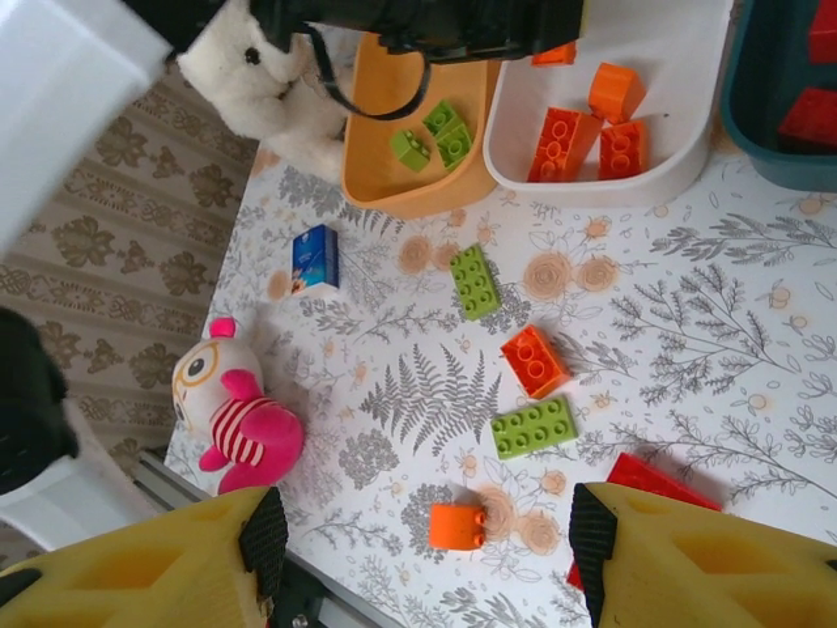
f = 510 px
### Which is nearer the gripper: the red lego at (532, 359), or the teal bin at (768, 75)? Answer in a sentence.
It's the red lego that's closer.

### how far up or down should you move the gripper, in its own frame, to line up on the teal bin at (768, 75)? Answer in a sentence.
Go 7.3 centimetres up.

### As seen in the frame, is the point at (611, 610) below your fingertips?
Yes.

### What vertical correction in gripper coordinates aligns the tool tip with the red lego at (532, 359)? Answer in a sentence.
It's 12.3 centimetres down.

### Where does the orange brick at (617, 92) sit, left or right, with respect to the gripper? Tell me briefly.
Right, as far as I can tell.

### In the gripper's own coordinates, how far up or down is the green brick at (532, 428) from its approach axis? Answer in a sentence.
Go 16.9 centimetres down.

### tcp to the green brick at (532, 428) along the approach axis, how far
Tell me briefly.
24.2 centimetres more.

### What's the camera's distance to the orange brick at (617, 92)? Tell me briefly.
Somewhere near 38.8 centimetres.

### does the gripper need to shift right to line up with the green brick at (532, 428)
Yes.

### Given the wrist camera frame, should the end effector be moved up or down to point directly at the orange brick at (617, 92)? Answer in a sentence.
Shift up.

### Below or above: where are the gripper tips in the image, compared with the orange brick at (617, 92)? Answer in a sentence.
The gripper tips appear below the orange brick at (617, 92) in the image.

